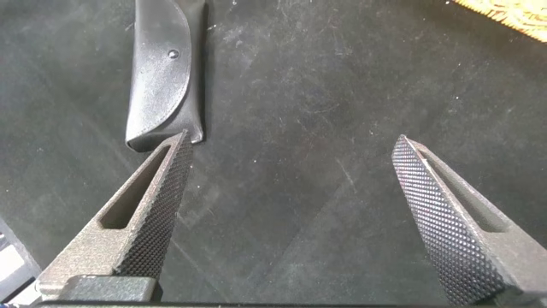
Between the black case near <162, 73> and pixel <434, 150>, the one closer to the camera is pixel <434, 150>.
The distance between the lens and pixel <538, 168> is two hundred ten millimetres.
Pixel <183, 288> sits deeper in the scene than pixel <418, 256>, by thirty-seven millimetres.
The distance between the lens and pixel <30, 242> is three hundred four millimetres.
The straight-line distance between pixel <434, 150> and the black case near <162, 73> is two hundred fifty-three millimetres.
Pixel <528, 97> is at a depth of two hundred twenty millimetres.
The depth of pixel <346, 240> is two hundred thirty-one millimetres.
